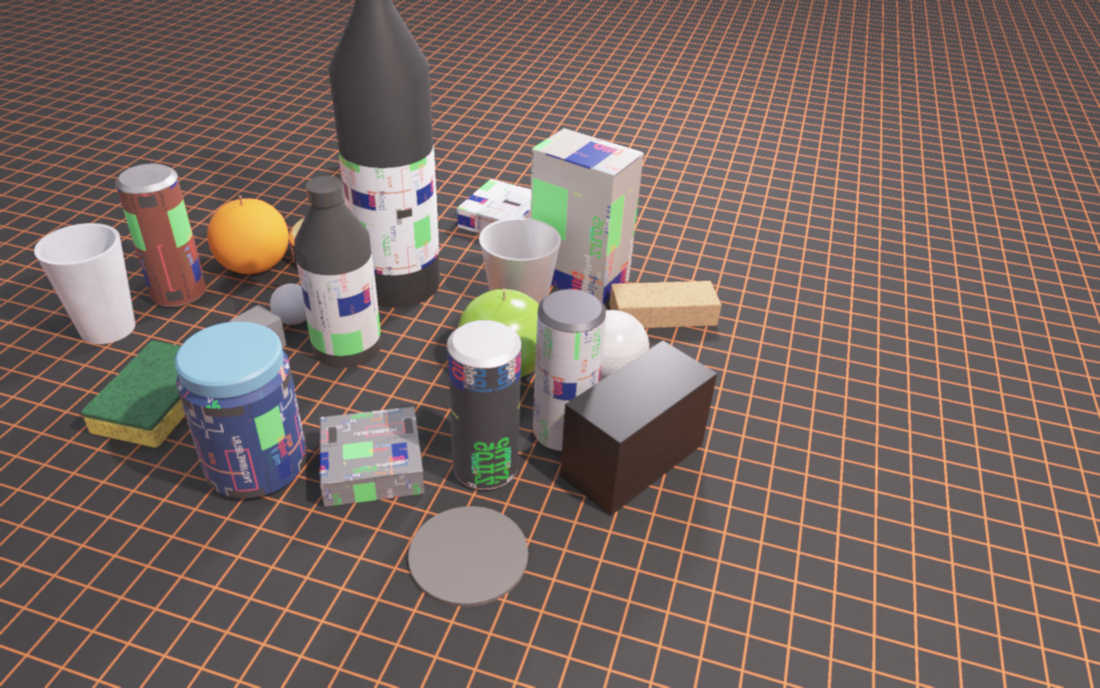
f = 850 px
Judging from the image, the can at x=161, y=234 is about 139mm long.
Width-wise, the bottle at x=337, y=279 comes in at 62mm.
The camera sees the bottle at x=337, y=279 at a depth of 729mm.
